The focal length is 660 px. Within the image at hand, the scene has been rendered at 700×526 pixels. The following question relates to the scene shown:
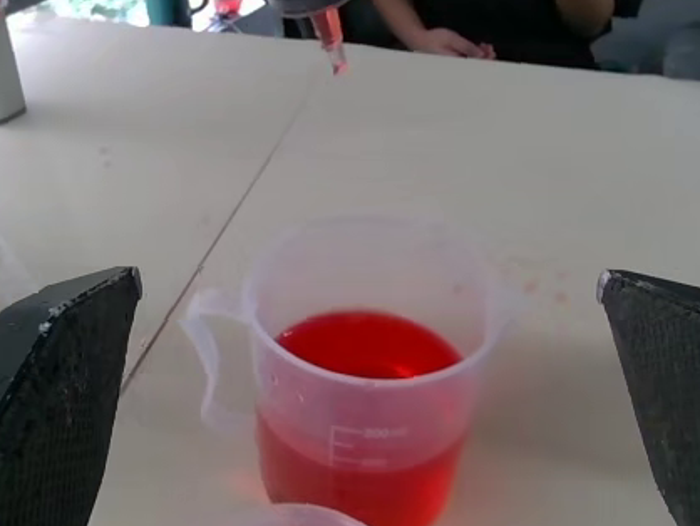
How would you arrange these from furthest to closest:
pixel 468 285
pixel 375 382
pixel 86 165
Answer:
pixel 86 165 → pixel 468 285 → pixel 375 382

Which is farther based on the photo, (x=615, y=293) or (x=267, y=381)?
(x=267, y=381)

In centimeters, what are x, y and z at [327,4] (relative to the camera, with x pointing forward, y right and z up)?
(26.9, -0.9, 10.7)

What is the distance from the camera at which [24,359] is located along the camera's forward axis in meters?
0.065

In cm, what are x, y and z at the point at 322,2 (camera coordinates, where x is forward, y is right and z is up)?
(26.7, -1.1, 10.7)

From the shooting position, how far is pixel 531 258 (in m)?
0.436

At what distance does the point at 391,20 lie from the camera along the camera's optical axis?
112.8cm

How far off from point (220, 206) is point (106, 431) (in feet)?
1.290

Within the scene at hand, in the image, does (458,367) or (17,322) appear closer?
(17,322)

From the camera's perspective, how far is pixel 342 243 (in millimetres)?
287

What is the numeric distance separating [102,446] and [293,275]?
0.199 m

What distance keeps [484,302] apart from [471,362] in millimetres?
46

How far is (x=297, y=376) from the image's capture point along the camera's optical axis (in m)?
0.223

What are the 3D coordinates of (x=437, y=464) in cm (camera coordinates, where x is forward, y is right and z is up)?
(25.9, 3.3, -7.8)

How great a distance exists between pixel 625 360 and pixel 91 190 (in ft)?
1.461

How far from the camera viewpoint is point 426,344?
0.286 meters

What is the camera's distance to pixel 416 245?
0.285m

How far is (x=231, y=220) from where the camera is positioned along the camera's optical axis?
1.497ft

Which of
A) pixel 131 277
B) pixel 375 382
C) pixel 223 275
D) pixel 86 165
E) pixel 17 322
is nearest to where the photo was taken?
pixel 17 322

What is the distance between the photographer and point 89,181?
48.2cm

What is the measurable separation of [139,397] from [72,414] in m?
0.269

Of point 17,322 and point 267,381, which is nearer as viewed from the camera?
point 17,322
